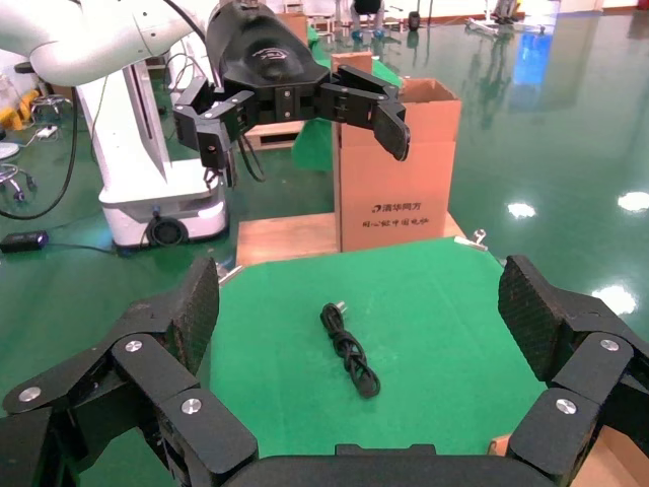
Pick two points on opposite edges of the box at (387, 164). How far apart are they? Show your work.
Physical size: about 39.8 cm
Opposite edges: (334, 166), (452, 163)
Size in the image = sqrt((452 - 334)^2 + (166 - 163)^2) = 118 px
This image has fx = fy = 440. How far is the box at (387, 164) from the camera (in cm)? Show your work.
Distance = focal length * physical size / size in the image = 440 * 39.8 / 118 = 148.4 cm
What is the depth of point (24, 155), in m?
3.194
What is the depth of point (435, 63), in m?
4.167
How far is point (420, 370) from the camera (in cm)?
69.5
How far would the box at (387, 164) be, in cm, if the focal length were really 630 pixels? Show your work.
Distance = focal length * physical size / size in the image = 630 * 39.8 / 118 = 212.5 cm
